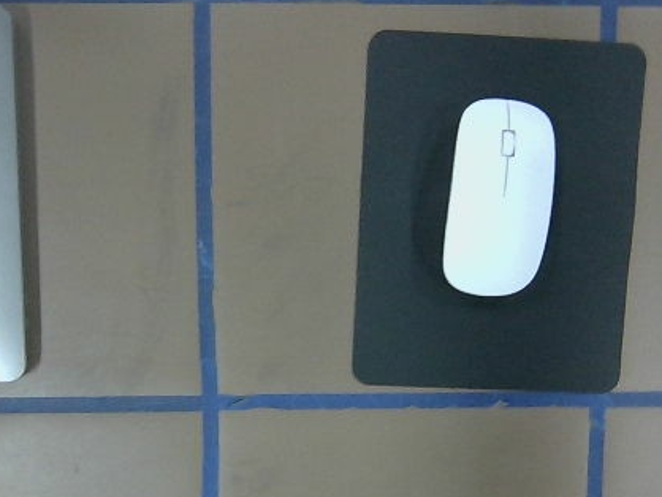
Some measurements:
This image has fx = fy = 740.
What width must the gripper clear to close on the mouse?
6 cm.

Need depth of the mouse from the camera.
42 cm.

